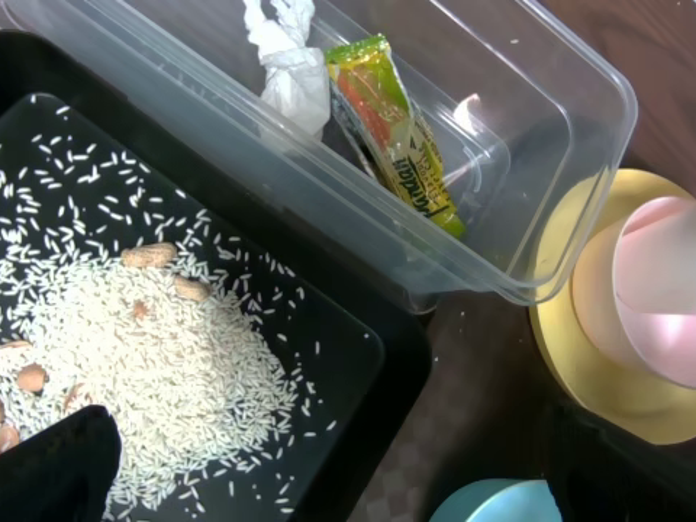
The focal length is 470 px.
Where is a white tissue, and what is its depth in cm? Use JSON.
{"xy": [296, 93], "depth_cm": 25.4}
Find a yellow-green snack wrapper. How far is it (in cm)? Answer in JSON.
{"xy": [376, 115], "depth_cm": 27.8}
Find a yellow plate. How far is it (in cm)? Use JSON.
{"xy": [666, 412], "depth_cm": 31.3}
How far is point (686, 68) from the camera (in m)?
0.39
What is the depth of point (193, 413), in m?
0.24
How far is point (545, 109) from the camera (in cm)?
26.0
